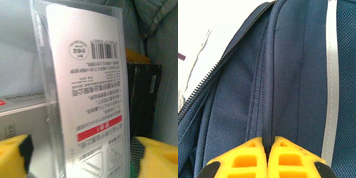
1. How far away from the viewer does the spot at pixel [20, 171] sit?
76 millimeters
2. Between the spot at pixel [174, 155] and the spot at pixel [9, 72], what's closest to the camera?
the spot at pixel [174, 155]
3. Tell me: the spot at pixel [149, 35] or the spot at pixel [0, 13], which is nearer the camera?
the spot at pixel [0, 13]
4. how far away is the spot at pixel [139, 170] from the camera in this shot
85 millimeters
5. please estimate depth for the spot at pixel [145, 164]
77 millimeters
